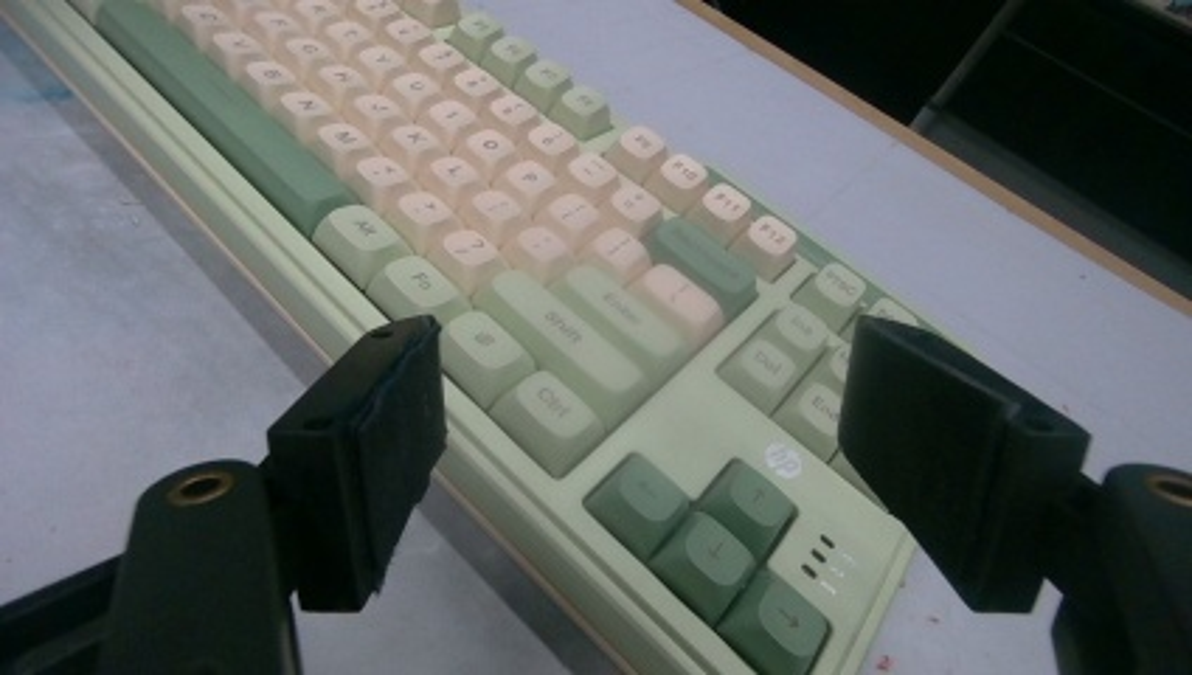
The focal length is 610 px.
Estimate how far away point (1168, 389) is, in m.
0.29
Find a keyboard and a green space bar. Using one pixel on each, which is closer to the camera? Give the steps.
Keyboard: at (400, 161), depth ~ 18.8 cm
Green space bar: at (288, 175), depth ~ 16.7 cm
Comparison: 16.7 < 18.8
Answer: green space bar
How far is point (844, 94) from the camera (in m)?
0.47
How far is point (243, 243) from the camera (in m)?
0.17
